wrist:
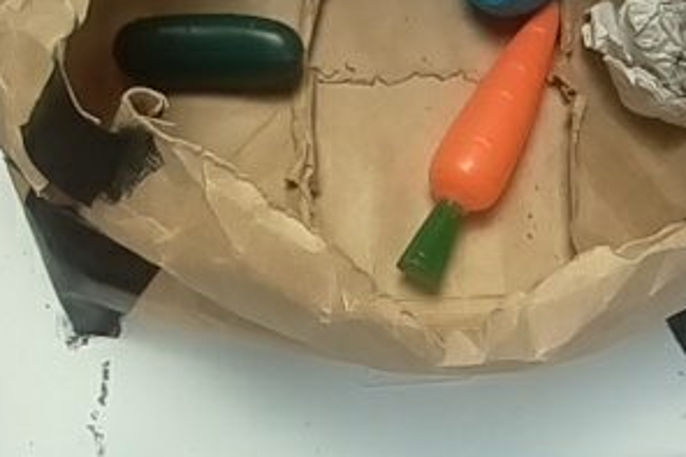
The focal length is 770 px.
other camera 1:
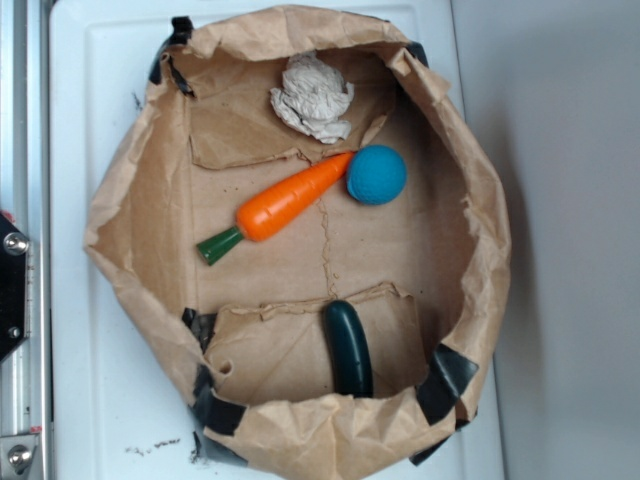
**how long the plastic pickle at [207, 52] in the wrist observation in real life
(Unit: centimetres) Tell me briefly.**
7.3 centimetres or so.

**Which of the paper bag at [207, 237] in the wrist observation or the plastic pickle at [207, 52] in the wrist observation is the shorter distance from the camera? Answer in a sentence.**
It's the paper bag.

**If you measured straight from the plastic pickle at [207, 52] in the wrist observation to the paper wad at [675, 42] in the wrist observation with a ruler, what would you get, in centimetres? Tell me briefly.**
Roughly 16.4 centimetres.

